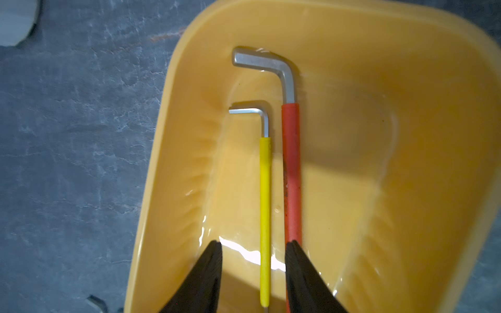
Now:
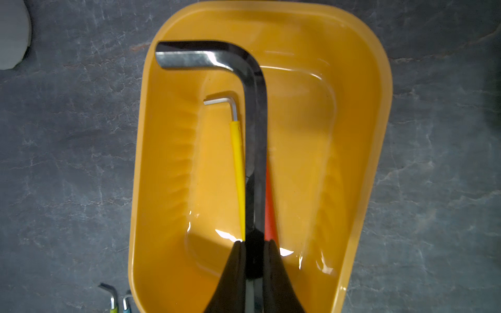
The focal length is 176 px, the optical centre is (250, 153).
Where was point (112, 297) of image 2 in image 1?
[101, 312]
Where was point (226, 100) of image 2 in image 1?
[257, 111]
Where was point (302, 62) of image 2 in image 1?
[359, 77]
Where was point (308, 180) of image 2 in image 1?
[347, 218]
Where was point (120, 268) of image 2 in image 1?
[113, 282]
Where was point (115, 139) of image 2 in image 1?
[122, 138]
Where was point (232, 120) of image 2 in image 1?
[262, 135]
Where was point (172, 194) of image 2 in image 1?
[183, 214]
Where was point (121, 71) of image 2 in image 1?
[135, 63]
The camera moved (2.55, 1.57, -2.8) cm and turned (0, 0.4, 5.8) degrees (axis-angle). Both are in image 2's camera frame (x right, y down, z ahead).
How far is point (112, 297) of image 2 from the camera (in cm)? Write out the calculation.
Match in image 1: (101, 312)
Lens distortion: small, but non-square pixels can throw off triangulation
Depth ≈ 24.4 cm
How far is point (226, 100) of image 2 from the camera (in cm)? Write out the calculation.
Match in image 1: (257, 111)
Lens distortion: small
Corrected for the turn = (257, 111) rotated by (0, -0.4, -5.8) degrees = (251, 111)
Shift in x = 251 - 226 = 25 px
Pixels from centre = 251 - 250 = 1 px
Depth = (focal length · move right - pixels from centre · move ahead) / shift = (176 · 2.55 - 1 · (-2.8)) / 25 = (448.8 - (-2.8)) / 25 = 451.6 / 25 = 18.1 cm
